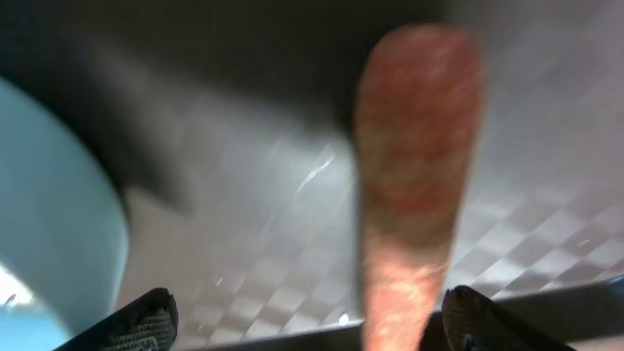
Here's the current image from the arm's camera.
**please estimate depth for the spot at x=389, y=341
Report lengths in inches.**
4.2 in

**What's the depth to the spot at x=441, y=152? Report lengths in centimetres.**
6.9 cm

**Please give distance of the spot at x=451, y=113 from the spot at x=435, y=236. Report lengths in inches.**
1.2 in

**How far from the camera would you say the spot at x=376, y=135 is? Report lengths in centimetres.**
7.3 cm

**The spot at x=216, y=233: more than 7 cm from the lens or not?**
Yes

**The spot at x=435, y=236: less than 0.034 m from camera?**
No

